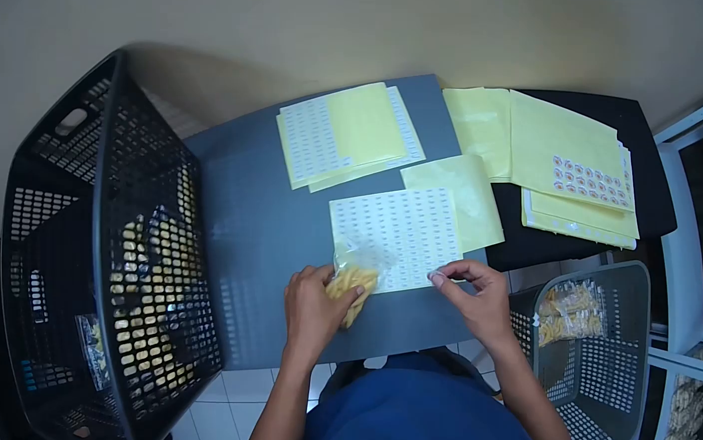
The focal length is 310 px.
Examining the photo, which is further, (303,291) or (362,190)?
(362,190)

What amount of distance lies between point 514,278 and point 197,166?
135.5 centimetres

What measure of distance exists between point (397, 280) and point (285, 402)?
0.257 meters

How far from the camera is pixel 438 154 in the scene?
511 millimetres

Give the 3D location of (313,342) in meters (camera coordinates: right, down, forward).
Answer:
(-0.049, 0.153, 0.364)

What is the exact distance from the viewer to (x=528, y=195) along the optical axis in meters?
0.538

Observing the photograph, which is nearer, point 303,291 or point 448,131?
point 303,291

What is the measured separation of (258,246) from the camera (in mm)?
527

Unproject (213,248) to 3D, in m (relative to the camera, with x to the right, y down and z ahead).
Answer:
(-0.258, 0.047, 0.534)

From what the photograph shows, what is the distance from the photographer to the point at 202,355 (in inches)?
16.13

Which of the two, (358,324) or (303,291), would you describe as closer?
(303,291)

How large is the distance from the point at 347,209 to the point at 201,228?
0.283m

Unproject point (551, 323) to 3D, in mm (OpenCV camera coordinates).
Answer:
(608, 290, 745)

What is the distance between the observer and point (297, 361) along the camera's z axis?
354mm

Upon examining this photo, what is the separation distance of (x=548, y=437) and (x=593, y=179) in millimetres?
538

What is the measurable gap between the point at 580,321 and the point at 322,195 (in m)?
0.864

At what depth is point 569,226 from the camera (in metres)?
0.500

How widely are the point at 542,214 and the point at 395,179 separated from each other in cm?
30.1

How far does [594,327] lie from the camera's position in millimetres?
698

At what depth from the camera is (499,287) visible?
1.093ft

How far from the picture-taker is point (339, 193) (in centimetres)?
52.5
